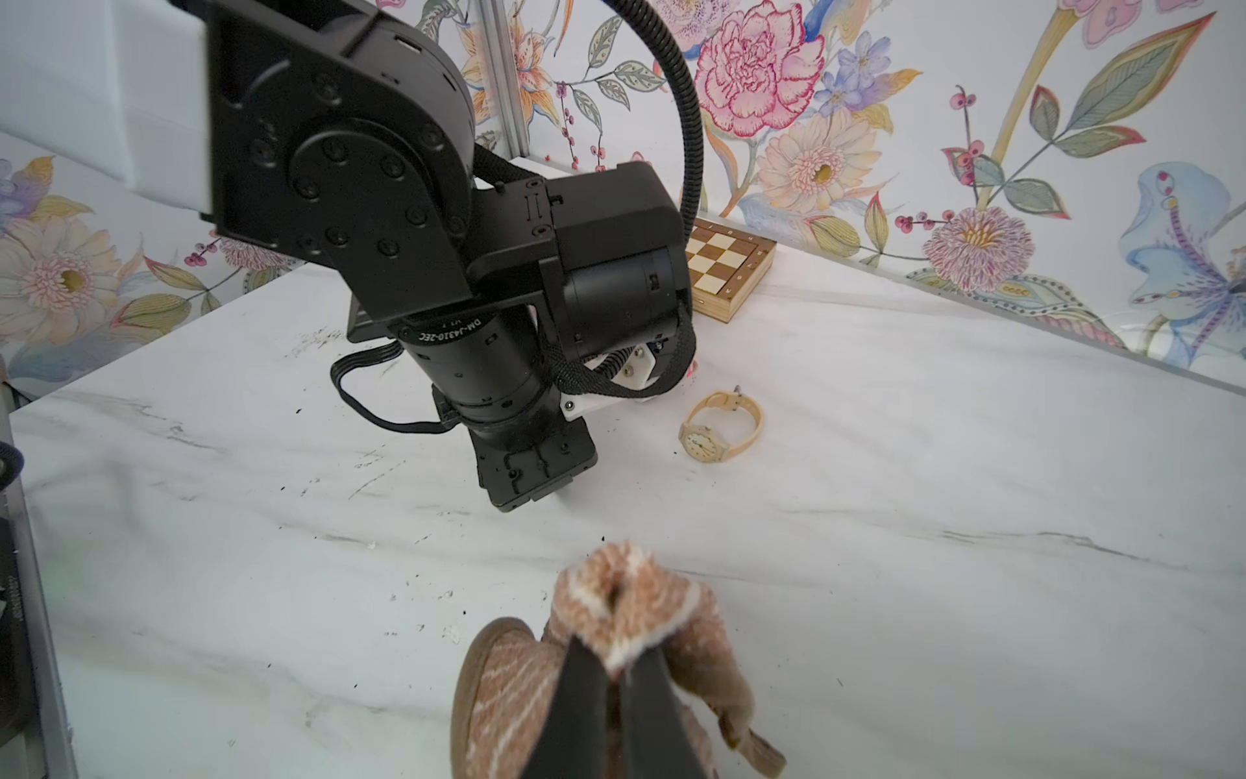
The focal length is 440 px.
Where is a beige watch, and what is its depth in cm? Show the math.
Position in the image: (707, 447)
Edges: (698, 403), (744, 450)
Apparent size = sqrt((744 - 698)^2 + (450 - 403)^2) = 66 px
Physical size: about 5.6 cm
Depth = focal length * physical size / apparent size = 440 * 5.6 / 66 = 37.3 cm
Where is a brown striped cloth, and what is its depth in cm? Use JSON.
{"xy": [625, 604], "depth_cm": 8.0}
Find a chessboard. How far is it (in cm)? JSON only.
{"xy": [729, 255], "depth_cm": 49.3}
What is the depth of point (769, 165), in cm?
56.8
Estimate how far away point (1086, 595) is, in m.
0.274
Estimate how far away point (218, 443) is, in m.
0.400
